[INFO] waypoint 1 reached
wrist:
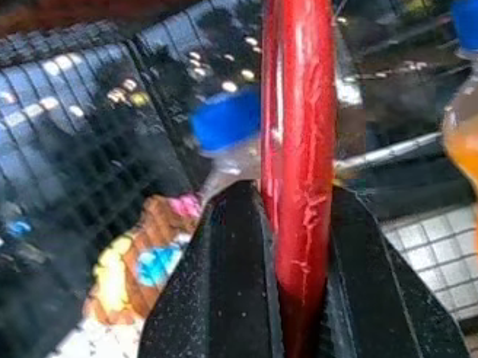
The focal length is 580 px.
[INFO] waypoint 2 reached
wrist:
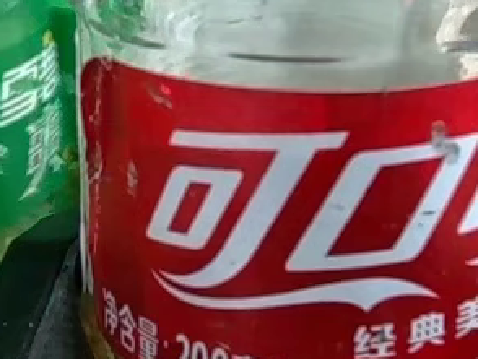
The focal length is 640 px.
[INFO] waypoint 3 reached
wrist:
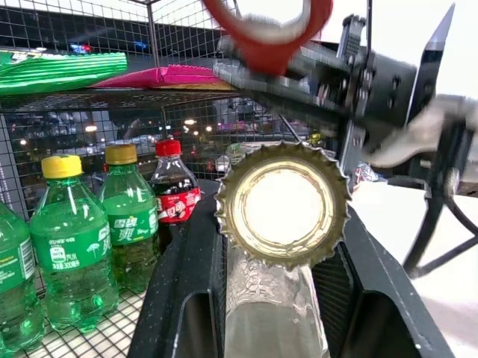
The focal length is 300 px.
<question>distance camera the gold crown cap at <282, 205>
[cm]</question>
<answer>Its depth is about 7.2 centimeters.</answer>
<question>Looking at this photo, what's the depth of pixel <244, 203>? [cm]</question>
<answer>7.2 centimeters from the camera.</answer>
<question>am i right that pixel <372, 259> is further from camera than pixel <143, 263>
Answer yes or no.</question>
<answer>no</answer>
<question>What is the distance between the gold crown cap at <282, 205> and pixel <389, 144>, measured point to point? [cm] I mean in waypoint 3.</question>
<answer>Straight line: 9.8 centimeters.</answer>
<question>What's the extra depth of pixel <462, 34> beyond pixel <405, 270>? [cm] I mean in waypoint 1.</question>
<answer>Around 11.3 centimeters, I think.</answer>
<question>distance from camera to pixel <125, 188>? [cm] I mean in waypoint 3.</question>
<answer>It's about 29.5 centimeters away.</answer>
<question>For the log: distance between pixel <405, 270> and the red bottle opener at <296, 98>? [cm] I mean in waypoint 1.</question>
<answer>Roughly 2.7 centimeters.</answer>
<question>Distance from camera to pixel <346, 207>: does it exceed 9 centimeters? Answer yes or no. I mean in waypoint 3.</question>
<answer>no</answer>
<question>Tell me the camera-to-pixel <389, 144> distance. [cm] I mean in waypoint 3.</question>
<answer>Roughly 14.4 centimeters from the viewpoint.</answer>
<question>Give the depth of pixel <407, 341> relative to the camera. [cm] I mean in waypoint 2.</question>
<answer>5.8 centimeters.</answer>
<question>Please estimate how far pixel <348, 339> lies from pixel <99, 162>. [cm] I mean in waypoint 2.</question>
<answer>Straight line: 3.0 centimeters.</answer>
